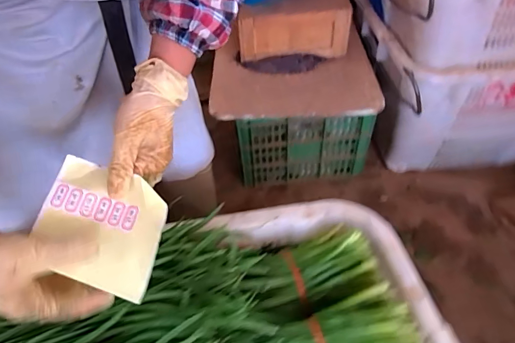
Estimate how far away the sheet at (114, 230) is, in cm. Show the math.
Opposite edges: (43, 202), (158, 248)
Real size ≈ 11.1 cm
Apparent size = √((158 - 43)² + (248 - 202)²) = 124 px
Focal length ≈ 380 px
Depth = focal length · real size / apparent size = 380 · 11.1 / 124 = 34.0 cm
